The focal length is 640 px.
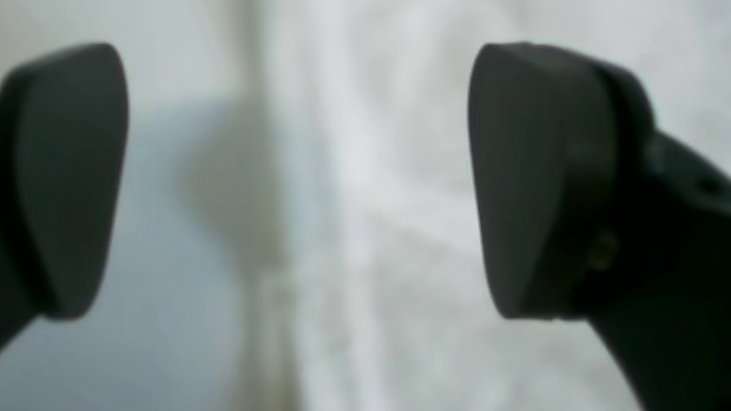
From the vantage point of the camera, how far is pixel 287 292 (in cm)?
16.2

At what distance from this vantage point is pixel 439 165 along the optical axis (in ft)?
0.536

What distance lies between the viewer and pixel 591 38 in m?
0.166

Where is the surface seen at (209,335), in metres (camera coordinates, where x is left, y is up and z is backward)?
(0.039, -0.032, -0.162)

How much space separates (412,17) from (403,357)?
86mm

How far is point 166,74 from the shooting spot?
164 mm

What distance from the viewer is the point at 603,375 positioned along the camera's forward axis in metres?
0.163

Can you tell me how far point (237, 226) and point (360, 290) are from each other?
3.5 cm

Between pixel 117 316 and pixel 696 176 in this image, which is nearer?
pixel 696 176

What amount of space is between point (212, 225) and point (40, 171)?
84mm

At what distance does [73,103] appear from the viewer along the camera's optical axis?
0.286ft

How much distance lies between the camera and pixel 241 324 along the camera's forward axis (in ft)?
0.531

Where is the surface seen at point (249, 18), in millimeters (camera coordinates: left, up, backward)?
(31, 50, -165)

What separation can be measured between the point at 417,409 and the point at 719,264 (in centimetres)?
10.3

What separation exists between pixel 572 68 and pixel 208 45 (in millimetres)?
111

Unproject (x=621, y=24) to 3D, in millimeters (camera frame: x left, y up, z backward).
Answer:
(-66, 47, -166)

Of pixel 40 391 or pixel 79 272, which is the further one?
pixel 40 391

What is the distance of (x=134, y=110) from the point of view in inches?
6.43

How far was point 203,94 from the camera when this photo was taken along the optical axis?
0.164m

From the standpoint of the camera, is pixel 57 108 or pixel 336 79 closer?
pixel 57 108
